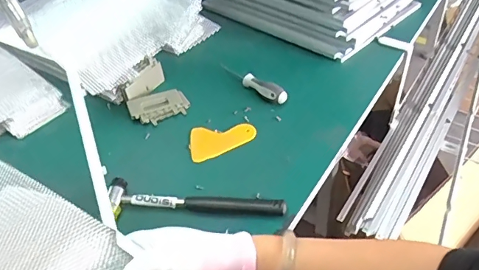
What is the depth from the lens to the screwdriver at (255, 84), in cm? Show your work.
Edges: (221, 66), (288, 95)
Physical span across the view ≈ 12.3 cm
Span in pixels = √((288 - 221)² + (95 - 66)²) = 73 px
Focal length ≈ 450 px
Distance from the camera = focal length · physical span / span in pixels = 450 · 12.3 / 73 = 75.8 cm
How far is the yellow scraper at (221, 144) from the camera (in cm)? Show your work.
Edges: (189, 142), (255, 137)
Physical span across the view ≈ 10.2 cm
Span in pixels = √((255 - 189)² + (142 - 137)²) = 66 px
Distance from the camera = focal length · physical span / span in pixels = 450 · 10.2 / 66 = 69.5 cm
